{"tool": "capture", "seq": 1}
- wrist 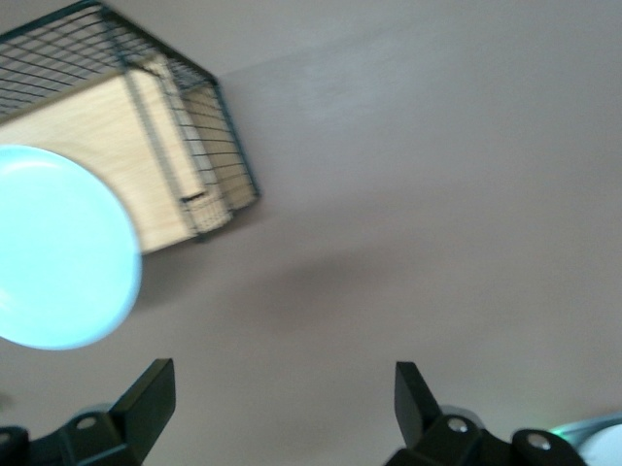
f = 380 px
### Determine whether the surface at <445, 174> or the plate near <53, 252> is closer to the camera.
the plate near <53, 252>

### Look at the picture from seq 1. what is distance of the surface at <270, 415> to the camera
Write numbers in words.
twenty-two inches

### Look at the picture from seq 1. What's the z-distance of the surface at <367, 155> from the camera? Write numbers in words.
nineteen inches

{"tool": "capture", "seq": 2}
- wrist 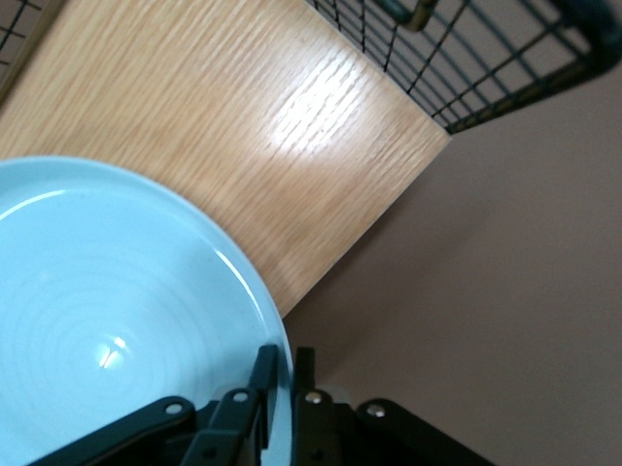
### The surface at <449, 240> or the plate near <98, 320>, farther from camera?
the surface at <449, 240>

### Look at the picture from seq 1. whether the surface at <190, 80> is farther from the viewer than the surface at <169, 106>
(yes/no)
yes

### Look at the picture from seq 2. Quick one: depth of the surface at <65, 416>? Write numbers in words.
six inches

